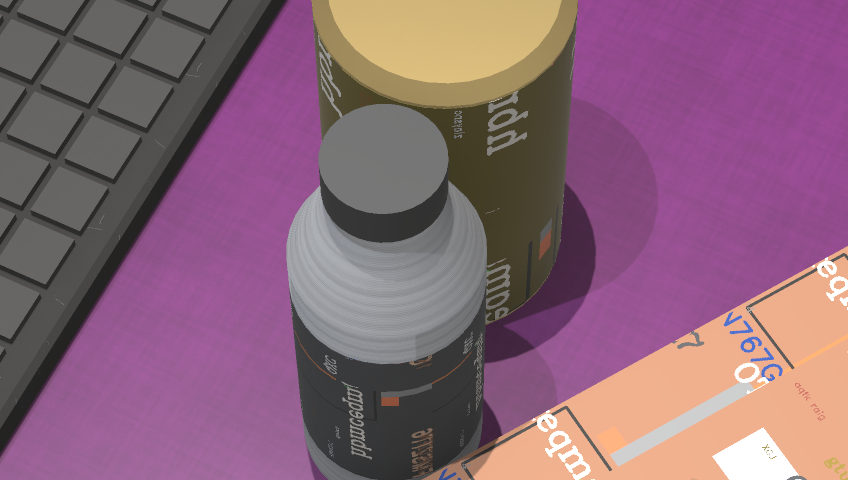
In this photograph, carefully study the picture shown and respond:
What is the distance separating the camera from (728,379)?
718 millimetres

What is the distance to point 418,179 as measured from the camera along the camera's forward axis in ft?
2.01

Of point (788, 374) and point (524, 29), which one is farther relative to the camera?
point (788, 374)

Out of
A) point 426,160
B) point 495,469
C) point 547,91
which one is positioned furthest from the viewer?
point 495,469

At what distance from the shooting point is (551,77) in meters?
0.66

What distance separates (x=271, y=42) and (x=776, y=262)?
16.4 cm

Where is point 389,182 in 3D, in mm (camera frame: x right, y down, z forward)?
(-8, -13, 612)

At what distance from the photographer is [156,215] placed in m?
0.77

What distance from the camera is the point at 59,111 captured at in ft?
2.51

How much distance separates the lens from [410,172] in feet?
2.01

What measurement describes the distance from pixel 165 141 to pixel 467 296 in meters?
0.15

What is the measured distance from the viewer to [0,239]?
745 millimetres

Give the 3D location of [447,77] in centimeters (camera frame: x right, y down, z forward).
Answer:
(0.6, -3.9, 64.4)

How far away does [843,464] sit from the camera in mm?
705

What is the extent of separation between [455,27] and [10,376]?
0.547 feet

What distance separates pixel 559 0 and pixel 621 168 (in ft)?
0.42

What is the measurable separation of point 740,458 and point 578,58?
0.483ft

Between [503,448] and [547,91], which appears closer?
[547,91]

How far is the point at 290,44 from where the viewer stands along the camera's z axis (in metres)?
0.80

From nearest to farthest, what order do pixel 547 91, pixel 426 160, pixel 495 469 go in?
pixel 426 160 → pixel 547 91 → pixel 495 469

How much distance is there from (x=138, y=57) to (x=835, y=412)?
0.739ft

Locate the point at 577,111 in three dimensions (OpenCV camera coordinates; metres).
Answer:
(0.045, -0.038, 0.785)

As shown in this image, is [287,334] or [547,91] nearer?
[547,91]
